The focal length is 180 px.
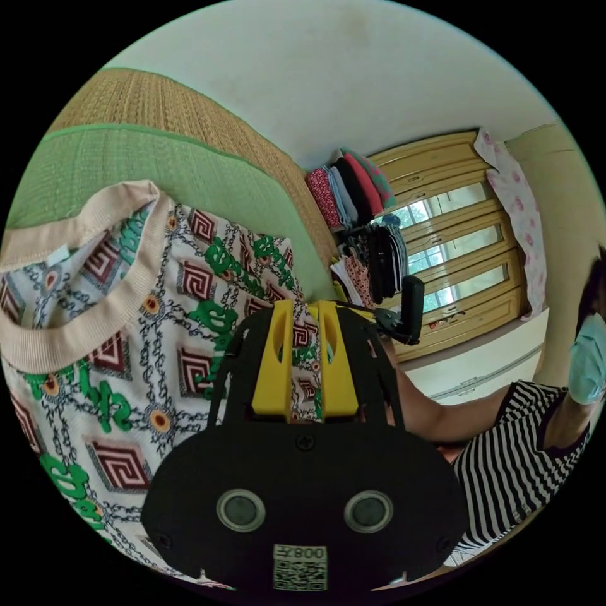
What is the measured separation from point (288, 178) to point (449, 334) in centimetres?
240.9

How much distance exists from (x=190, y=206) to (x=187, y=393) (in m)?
0.254

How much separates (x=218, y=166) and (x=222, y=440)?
430 millimetres

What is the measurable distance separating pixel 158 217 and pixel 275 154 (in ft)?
2.557

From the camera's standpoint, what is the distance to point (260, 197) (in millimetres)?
386

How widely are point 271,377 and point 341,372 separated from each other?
0.102ft

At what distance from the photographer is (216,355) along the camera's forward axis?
7.56 inches

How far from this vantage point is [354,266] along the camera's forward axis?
0.762 meters

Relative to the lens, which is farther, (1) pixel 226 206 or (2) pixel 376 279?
(2) pixel 376 279

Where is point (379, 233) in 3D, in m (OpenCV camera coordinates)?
(0.488, -0.503, 1.063)

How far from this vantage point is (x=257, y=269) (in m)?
0.310

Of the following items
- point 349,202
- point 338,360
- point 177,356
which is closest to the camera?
point 338,360

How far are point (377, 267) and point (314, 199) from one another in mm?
587

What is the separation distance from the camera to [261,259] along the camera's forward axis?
0.323 metres

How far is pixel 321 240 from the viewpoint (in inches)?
31.48

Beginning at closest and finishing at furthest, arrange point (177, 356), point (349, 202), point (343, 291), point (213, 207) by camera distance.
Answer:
point (177, 356), point (213, 207), point (343, 291), point (349, 202)

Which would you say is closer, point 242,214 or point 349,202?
point 242,214

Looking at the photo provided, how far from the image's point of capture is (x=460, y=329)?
174.5 cm

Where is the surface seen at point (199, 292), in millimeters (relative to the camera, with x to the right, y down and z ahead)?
(-132, -21, 198)

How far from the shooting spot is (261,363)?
0.257 ft

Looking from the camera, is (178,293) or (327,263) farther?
(327,263)

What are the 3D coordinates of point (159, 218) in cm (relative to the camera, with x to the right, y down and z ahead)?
(-18.3, -11.3, 15.9)

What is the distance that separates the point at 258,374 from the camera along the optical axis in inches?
2.92
